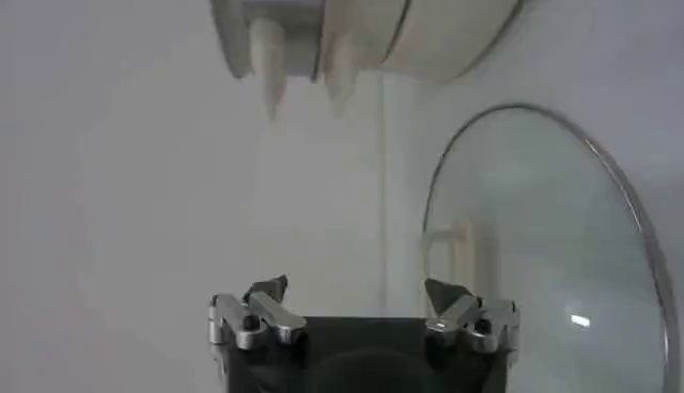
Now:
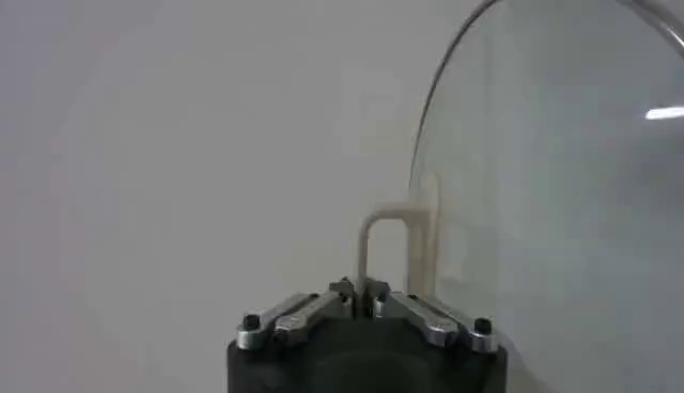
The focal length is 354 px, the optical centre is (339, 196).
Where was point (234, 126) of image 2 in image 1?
[130, 190]
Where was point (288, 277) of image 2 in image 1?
[174, 335]
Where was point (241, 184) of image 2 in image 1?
[132, 244]
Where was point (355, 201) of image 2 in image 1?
[243, 263]
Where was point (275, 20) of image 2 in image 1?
[178, 101]
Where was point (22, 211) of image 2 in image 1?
out of view
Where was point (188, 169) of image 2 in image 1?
[78, 228]
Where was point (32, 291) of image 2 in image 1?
out of view
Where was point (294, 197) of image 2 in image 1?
[185, 258]
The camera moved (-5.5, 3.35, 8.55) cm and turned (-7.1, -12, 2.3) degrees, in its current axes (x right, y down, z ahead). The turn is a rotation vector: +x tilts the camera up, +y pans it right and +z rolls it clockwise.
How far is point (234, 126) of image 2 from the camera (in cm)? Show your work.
Match in image 1: (130, 190)
Lens distortion: small
With the camera's turn undone = (130, 190) rotated by (7.1, 12, -2.3) degrees = (218, 155)
Parallax in y = 155 - 126 = 29 px
Pixels from centre = 155 - 196 = -41 px
Depth = (focal length * move down - pixels from centre * move ahead) / parallax = (354 * 3.35 - (-41) * 8.55) / 29 = (1185.9 - (-350.55)) / 29 = 1536.45 / 29 = 53.0 cm
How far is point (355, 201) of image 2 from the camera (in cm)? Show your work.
Match in image 1: (243, 263)
Lens distortion: small
With the camera's turn undone = (243, 263) rotated by (7.1, 12, -2.3) degrees = (322, 219)
Parallax in x = 322 - 355 = -33 px
Pixels from centre = 322 - 339 = -17 px
Depth = (focal length * move right - pixels from centre * move ahead) / parallax = (354 * (-5.5) - (-17) * 8.55) / (-33) = (-1947 - (-145.35)) / (-33) = -1801.65 / (-33) = 54.6 cm
